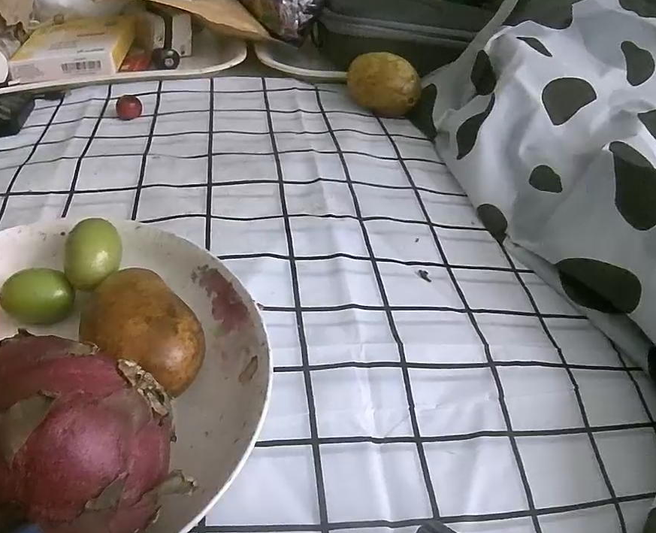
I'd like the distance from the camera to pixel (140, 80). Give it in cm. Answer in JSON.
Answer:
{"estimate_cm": 48.9}
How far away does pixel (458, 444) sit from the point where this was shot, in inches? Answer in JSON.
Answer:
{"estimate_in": 9.3}
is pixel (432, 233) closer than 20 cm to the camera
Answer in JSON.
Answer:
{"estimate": false}
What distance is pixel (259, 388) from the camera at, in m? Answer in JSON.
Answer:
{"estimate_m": 0.208}
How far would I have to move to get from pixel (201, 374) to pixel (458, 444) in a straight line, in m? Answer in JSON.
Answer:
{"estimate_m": 0.117}
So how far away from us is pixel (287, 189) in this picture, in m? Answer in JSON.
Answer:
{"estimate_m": 0.369}
